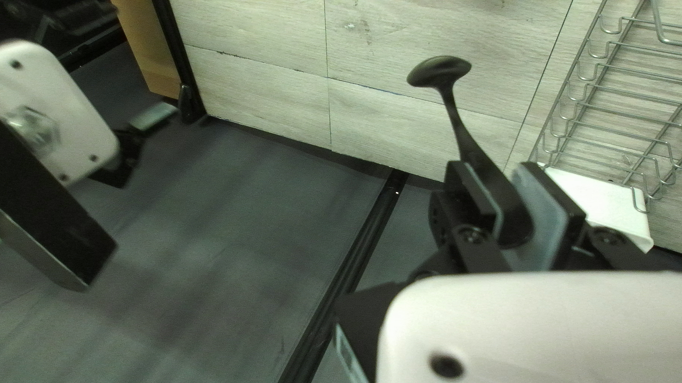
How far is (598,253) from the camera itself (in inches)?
4.27

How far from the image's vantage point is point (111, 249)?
0.280 metres

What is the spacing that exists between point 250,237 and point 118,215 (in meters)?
0.248

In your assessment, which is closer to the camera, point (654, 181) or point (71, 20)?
point (71, 20)

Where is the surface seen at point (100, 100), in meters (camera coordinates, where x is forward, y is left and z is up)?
(0.887, 0.551, 0.211)

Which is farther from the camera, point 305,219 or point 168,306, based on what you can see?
point 305,219

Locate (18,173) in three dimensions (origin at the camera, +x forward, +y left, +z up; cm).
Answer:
(23.2, 19.4, 1.1)

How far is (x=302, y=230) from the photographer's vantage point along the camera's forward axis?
0.708 meters

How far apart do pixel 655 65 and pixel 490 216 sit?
46.1cm

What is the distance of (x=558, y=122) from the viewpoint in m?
0.519

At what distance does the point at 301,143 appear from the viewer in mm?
853

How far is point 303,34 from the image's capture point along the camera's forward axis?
1.949ft

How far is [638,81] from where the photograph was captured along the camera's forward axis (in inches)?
17.56

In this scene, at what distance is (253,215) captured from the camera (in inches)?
28.46

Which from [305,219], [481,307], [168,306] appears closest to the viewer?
[481,307]

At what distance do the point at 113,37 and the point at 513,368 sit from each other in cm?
120.4

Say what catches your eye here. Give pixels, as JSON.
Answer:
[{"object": "wire rack", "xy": [616, 86]}, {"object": "black spoon", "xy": [467, 134]}]

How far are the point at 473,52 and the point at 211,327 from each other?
1.783ft
